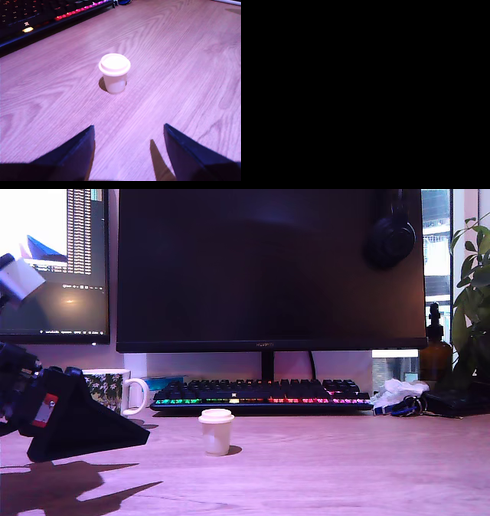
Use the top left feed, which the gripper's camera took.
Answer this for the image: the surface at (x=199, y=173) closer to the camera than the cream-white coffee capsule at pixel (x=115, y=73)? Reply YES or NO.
YES
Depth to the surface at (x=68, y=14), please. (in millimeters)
338 millimeters
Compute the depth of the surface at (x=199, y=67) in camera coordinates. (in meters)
0.249 meters
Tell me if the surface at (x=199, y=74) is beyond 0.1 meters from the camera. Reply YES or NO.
YES
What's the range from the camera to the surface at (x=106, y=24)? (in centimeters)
35.8 centimeters
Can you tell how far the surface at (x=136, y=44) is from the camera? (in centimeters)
29.9 centimeters
